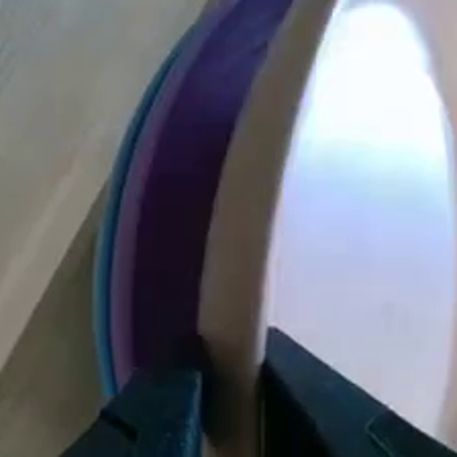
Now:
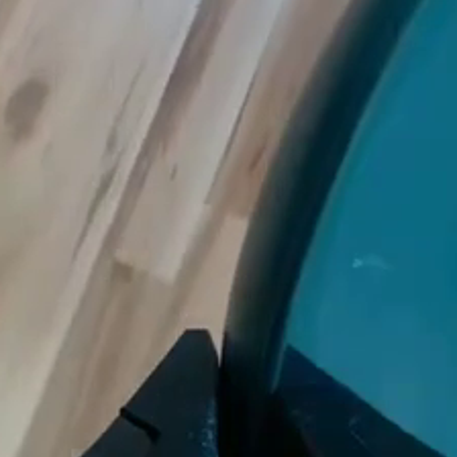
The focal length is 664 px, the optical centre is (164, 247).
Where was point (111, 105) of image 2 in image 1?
out of view
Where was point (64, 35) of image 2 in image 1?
out of view
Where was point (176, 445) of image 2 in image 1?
on the gripper
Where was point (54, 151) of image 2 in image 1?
out of view
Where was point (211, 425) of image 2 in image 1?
on the gripper
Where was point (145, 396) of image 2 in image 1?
on the gripper
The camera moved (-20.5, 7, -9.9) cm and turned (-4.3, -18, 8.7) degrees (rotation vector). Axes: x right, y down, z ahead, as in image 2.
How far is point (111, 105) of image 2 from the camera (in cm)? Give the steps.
In image 1: out of view, so can't triangulate
Depth by eye ≈ 36.2 cm
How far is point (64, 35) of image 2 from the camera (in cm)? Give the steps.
In image 1: out of view, so can't triangulate
Depth by eye ≈ 35.6 cm
